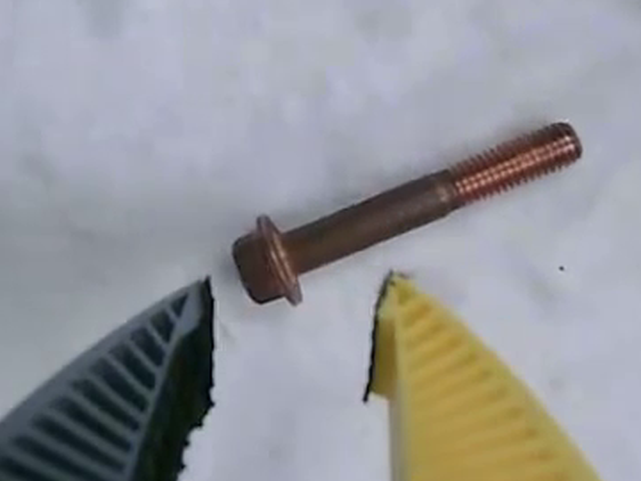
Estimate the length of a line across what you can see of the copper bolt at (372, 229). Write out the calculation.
Real size ~ 6.9 cm
Edges: (239, 273), (554, 171)
Apparent size = sqrt((554 - 239)**2 + (273 - 171)**2) = 331 px
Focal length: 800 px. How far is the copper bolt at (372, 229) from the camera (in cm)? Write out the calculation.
Distance from the camera = focal length * real size / apparent size = 800 * 6.9 / 331 = 16.7 cm
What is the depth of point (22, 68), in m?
0.181
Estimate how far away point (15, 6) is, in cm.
17.9
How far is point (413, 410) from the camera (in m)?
0.101
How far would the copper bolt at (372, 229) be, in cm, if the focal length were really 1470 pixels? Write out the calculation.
Distance from the camera = focal length * real size / apparent size = 1470 * 6.9 / 331 = 30.6 cm
